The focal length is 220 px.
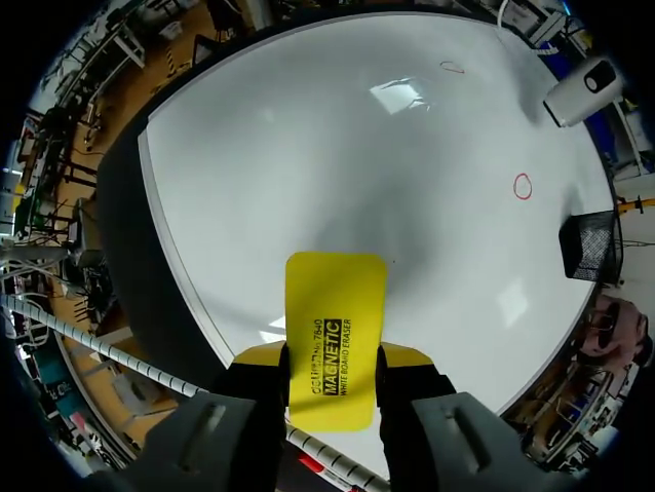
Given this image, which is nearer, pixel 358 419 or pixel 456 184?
pixel 358 419

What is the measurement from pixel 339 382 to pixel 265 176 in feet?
0.514

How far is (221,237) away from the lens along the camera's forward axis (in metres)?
0.167

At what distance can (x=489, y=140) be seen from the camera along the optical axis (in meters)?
0.164

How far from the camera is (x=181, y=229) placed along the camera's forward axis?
0.552ft

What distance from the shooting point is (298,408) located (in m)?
0.087

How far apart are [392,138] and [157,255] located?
249 millimetres

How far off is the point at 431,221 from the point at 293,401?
16.2 centimetres

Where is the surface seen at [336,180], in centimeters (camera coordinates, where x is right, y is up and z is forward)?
(0.7, 5.2, 16.6)

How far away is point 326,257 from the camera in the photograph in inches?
3.68

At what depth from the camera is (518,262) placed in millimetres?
159

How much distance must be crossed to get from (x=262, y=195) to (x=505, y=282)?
243 mm

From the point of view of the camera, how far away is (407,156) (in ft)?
0.542

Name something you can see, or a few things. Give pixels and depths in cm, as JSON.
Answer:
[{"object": "eraser", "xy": [337, 308], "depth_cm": 9.1}]

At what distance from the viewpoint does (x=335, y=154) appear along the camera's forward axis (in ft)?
0.547

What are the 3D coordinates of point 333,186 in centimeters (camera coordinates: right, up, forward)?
(0.4, 4.7, 16.6)

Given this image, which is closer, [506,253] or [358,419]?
[358,419]
